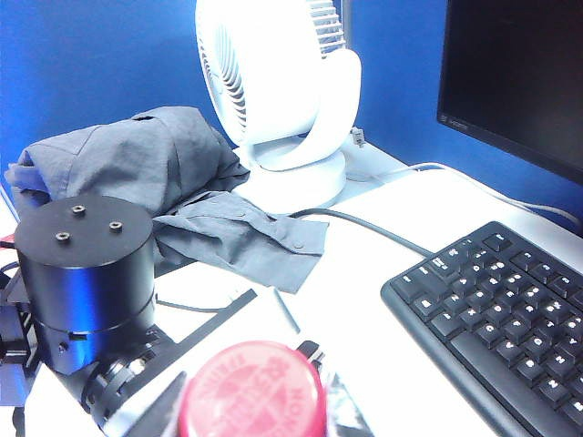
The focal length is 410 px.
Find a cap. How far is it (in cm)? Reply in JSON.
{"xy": [251, 390], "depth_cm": 8.3}
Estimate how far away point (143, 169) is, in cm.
46.1
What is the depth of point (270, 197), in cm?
56.4
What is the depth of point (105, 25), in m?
0.55
